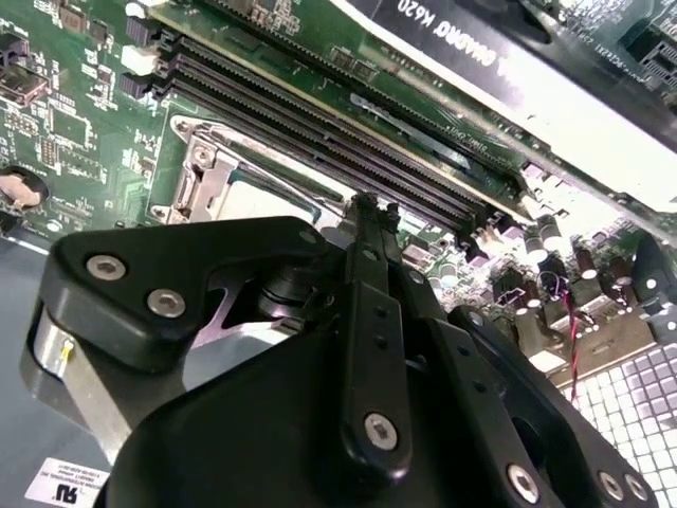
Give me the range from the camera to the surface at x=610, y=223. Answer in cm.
Looks like 17.6 cm.
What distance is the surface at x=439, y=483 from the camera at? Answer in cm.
The surface at x=439, y=483 sits about 6.7 cm away.
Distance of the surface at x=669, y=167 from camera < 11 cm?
Yes
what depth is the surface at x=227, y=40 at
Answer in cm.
Somewhere near 12.0 cm.
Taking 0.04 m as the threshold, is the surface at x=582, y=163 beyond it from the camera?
Yes
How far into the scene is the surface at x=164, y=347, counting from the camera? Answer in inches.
Roughly 2.7 in from the viewpoint.
